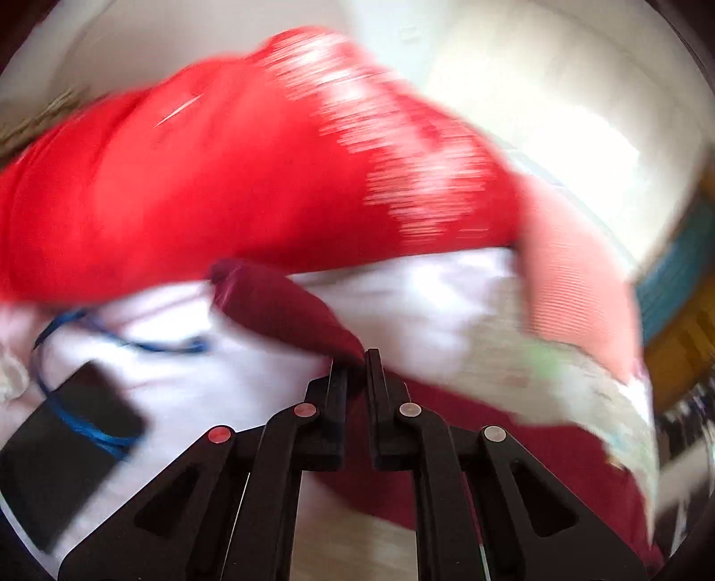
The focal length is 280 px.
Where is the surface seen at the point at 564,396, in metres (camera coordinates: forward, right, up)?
(0.294, 0.308, -0.152)

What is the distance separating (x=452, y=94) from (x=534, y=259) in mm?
1827

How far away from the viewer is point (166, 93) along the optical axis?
11.0cm

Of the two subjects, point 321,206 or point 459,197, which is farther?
point 459,197

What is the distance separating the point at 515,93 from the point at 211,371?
212.3 centimetres

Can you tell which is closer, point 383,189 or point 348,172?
point 348,172

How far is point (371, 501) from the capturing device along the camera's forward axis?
5.71 inches

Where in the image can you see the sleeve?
(286, 309)

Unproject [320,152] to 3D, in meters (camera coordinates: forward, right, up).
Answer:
(0.171, -0.023, 0.096)

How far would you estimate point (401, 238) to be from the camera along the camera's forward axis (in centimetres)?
25.8

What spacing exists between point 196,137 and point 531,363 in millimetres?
438

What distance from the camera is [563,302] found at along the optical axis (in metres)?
0.331

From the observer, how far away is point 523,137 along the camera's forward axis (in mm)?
1372

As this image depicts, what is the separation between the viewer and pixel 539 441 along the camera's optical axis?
0.751ft

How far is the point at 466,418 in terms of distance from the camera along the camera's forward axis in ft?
0.734

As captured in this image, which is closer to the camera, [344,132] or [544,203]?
[344,132]

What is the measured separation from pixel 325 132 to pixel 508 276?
43.1 centimetres

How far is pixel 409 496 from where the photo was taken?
15.2 centimetres
